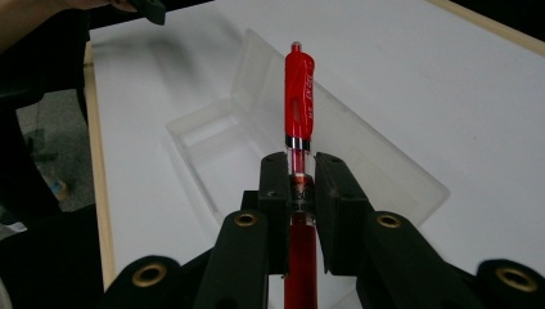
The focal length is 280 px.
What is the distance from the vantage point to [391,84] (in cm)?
32.1

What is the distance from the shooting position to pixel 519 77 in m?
0.31

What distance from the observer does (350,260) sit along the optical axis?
0.228 feet

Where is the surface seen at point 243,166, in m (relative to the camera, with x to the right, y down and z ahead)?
(-0.026, 0.012, 0.260)

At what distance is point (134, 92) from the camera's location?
1.121 feet

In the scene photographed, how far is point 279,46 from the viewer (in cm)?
38.6

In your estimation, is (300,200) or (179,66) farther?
(179,66)

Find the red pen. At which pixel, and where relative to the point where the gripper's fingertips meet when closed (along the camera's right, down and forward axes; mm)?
[298,97], offset (1, -27, -10)

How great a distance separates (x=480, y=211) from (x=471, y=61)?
215mm

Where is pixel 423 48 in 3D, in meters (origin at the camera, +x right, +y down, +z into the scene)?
(0.197, -0.138, 0.362)

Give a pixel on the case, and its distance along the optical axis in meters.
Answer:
[270, 135], 0.252 meters

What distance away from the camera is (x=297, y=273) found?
0.263 ft

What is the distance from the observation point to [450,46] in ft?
1.18

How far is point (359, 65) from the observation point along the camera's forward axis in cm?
34.9

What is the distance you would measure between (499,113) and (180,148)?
12.63 inches

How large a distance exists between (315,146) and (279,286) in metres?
0.10

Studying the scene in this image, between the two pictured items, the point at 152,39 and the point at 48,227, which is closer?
the point at 48,227

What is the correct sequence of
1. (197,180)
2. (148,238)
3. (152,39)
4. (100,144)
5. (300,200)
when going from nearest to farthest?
(300,200) < (148,238) < (197,180) < (100,144) < (152,39)

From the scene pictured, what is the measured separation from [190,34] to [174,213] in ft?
1.00
